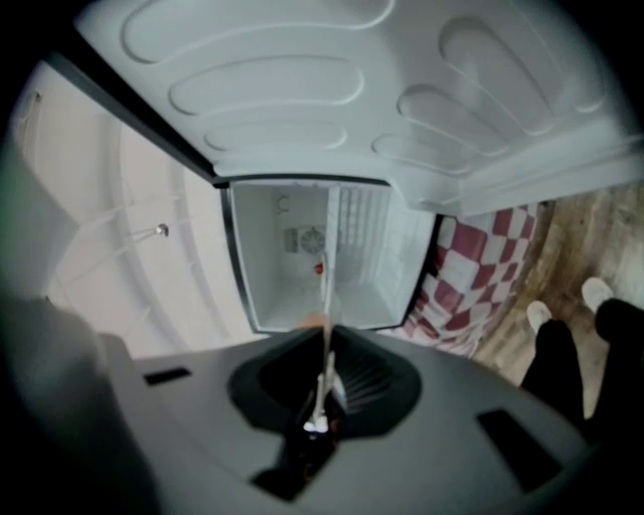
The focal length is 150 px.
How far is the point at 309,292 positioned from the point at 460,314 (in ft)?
1.499

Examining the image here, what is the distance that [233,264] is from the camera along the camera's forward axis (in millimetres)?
287

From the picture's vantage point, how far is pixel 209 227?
9.353 ft

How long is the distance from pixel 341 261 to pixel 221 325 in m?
4.455

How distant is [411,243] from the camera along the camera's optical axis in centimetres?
36.1

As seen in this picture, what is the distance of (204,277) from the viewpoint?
10.169 feet

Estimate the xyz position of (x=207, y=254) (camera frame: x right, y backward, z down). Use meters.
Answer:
(-2.765, -3.023, 0.021)

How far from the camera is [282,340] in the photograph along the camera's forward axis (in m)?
0.078

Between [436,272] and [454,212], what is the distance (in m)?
0.198

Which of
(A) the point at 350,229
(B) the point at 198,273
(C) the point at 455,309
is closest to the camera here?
(C) the point at 455,309

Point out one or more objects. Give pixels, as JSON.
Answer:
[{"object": "egg", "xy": [314, 321]}]

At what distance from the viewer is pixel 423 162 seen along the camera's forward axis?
6.19 inches

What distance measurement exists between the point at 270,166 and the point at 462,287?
1.347 ft

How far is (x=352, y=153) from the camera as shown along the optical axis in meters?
0.157

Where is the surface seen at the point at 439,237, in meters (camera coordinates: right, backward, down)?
(0.281, -0.322, -0.040)

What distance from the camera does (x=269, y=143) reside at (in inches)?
5.33

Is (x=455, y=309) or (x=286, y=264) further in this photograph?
(x=286, y=264)

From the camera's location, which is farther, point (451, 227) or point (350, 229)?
point (350, 229)
